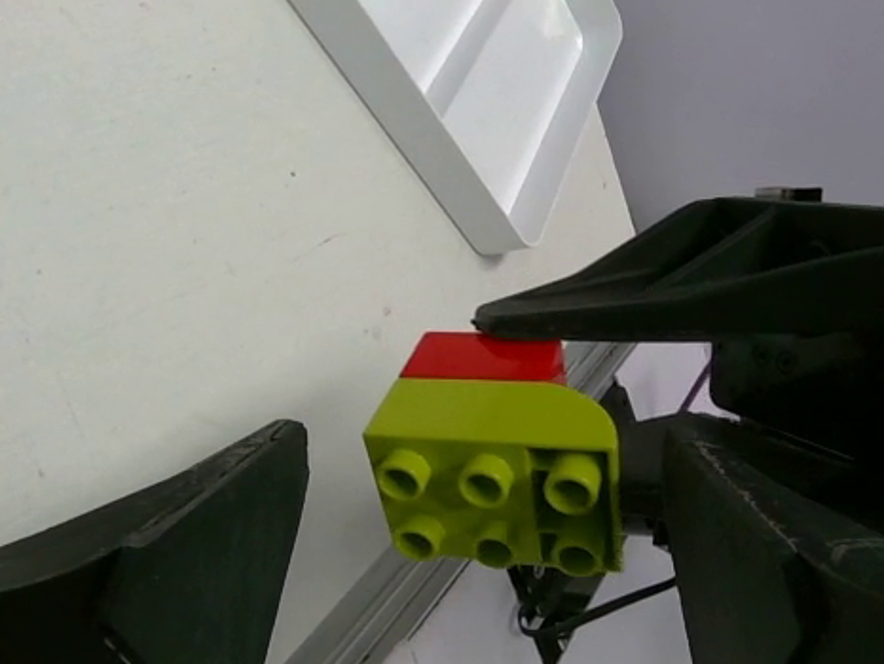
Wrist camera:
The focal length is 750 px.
In three-dimensional space, how far apart are the red lego near (469, 357) and the white tray near (465, 12)? Roughly is fine. 40 cm
How much distance separates the camera from the green lego near (494, 471)? Roughly is fine. 13 cm
How wide is the green lego near (494, 471) from the gripper's point of view? Roughly is fine. 4 cm
From this vantage point, how far off is the red lego near (469, 357)? Roughly is fine. 16 cm
